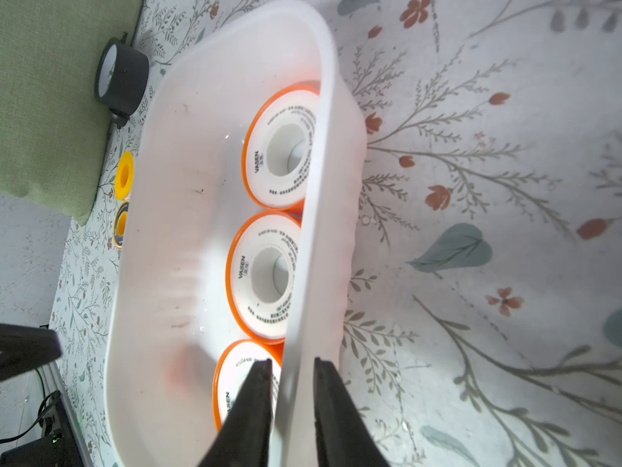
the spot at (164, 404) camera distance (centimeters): 18.7
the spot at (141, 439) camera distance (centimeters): 16.6
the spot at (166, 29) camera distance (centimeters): 33.6
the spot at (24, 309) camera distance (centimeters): 53.1
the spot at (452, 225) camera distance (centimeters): 13.0
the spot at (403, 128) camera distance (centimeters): 14.7
